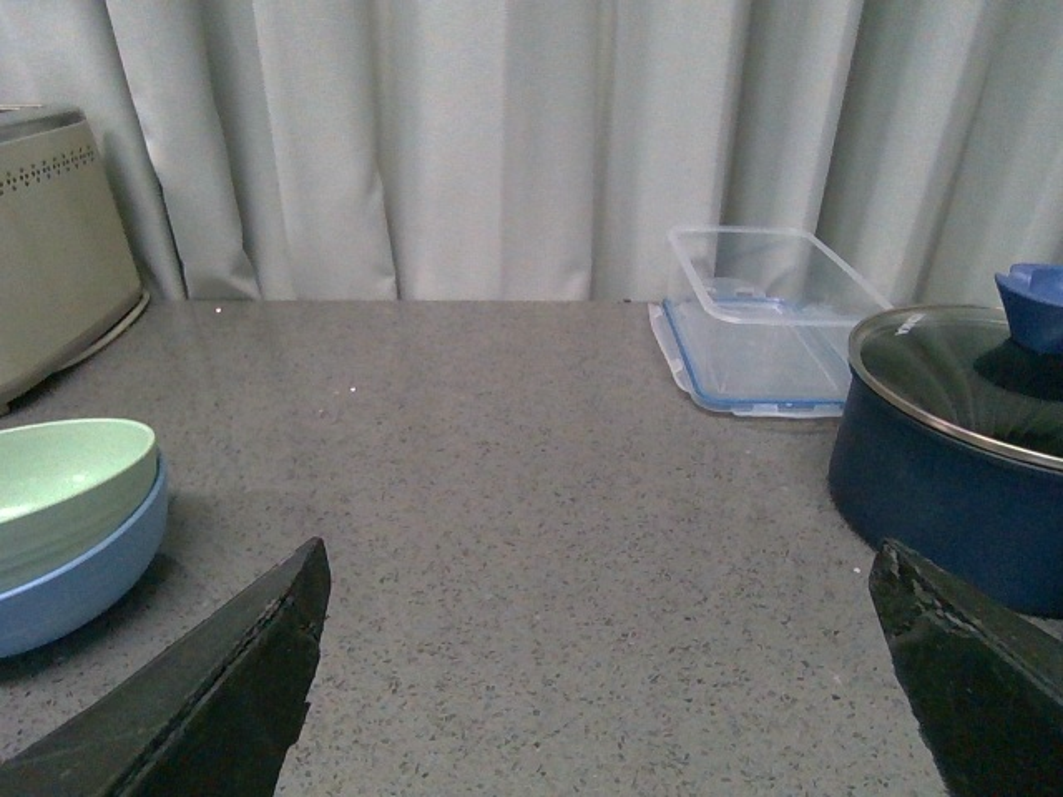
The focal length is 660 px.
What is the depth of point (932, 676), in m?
0.09
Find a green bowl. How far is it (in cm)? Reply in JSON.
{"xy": [68, 510], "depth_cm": 27.0}
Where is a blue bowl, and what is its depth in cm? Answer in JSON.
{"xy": [53, 605], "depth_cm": 27.3}
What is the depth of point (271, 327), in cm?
63.3
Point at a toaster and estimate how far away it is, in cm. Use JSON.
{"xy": [72, 291], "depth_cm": 54.2}
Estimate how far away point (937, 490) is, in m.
0.32
